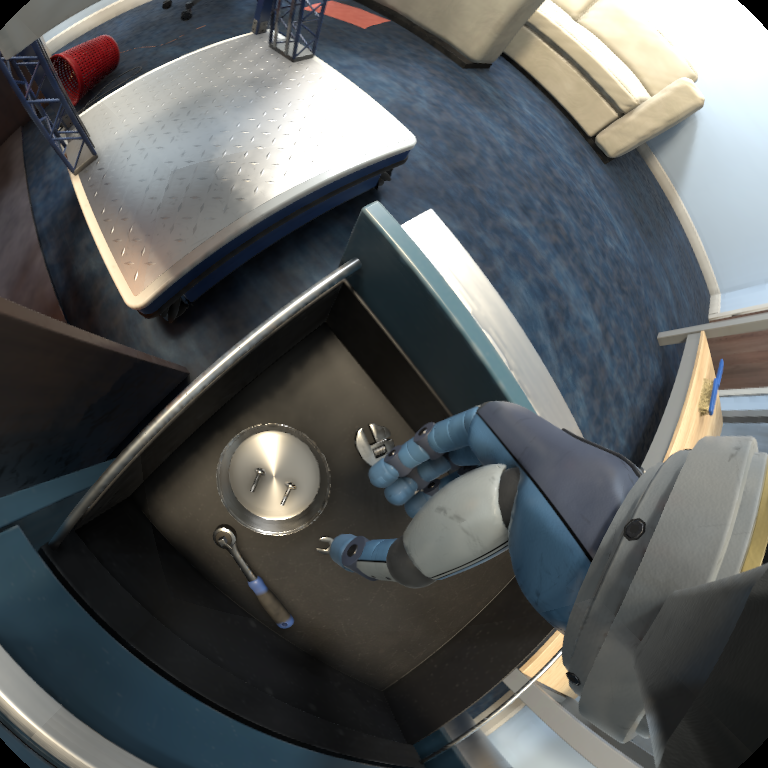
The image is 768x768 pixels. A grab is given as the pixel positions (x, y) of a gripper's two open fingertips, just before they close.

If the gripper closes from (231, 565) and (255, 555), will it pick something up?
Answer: Yes

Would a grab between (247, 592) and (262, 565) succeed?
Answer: No

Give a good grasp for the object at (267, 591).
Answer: [[233, 567], [255, 556]]

